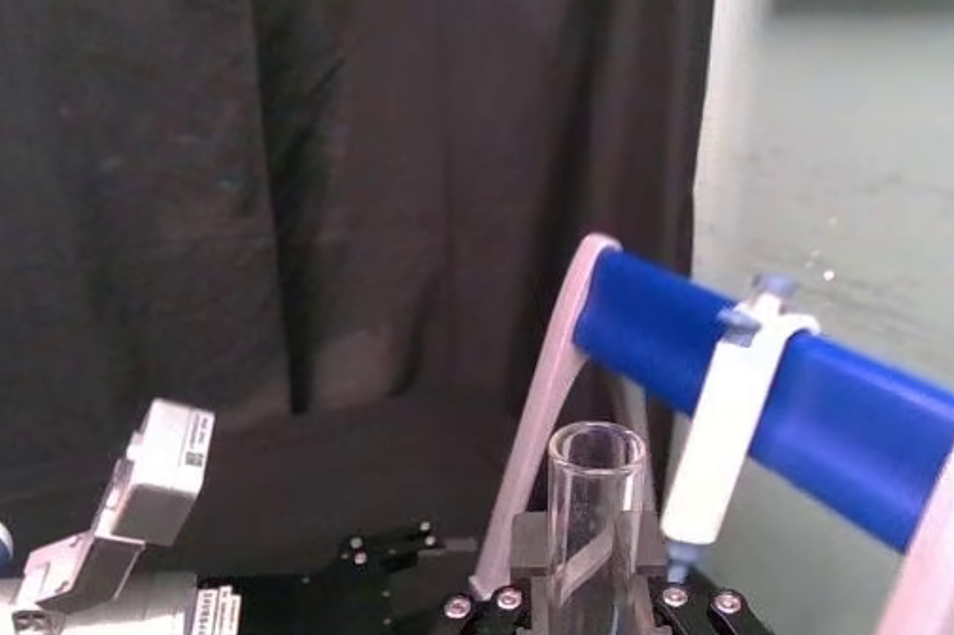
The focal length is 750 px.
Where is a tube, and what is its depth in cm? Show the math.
Position in the image: (597, 458)
Edges: (550, 554), (634, 558)
Size in the image = √((634 - 550)² + (558 - 554)²) = 84 px
True size ≈ 1.6 cm
Distance from the camera = focal length × true size / size in the image = 750 × 1.6 / 84 = 14.3 cm
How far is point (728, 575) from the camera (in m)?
1.034
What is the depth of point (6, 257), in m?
0.632
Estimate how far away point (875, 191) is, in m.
0.736
